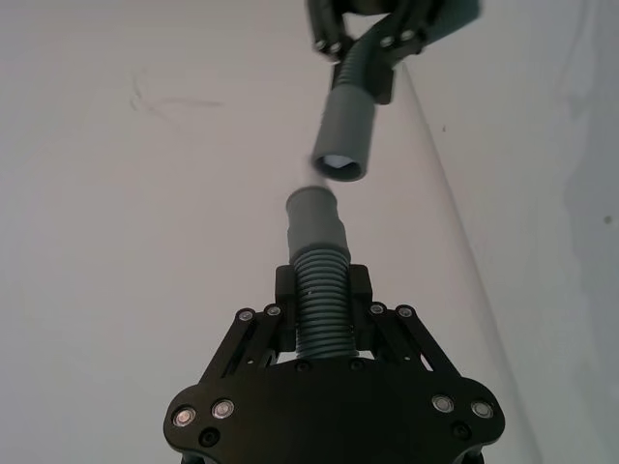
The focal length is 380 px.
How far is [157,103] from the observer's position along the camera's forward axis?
536mm

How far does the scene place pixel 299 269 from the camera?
0.534ft

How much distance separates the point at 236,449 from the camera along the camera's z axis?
3.58 inches

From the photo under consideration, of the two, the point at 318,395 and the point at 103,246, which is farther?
the point at 103,246

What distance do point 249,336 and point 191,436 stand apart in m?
0.049

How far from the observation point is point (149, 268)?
0.463 meters

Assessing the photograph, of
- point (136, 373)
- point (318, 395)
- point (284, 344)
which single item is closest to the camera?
point (318, 395)

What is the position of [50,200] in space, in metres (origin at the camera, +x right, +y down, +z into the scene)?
(-0.323, -0.042, 0.472)

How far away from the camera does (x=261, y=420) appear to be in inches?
3.81

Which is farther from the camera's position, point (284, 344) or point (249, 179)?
point (249, 179)

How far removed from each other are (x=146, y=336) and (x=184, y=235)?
129 mm

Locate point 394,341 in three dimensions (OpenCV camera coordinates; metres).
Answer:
(0.029, 0.037, 0.131)

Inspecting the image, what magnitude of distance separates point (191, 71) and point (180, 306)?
13.60 inches

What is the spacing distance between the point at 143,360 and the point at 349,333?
1.212 feet

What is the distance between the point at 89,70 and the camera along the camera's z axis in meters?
0.540

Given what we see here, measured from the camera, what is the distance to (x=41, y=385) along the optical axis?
1.347 ft

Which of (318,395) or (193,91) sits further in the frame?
(193,91)

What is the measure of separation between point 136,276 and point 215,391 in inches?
15.64

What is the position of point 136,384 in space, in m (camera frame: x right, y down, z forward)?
(-0.193, 0.170, 0.426)

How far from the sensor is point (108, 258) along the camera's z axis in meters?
0.459

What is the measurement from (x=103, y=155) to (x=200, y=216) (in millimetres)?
156

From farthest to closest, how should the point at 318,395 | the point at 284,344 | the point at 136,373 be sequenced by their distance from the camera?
the point at 136,373, the point at 284,344, the point at 318,395

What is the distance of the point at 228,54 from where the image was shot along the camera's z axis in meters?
0.577
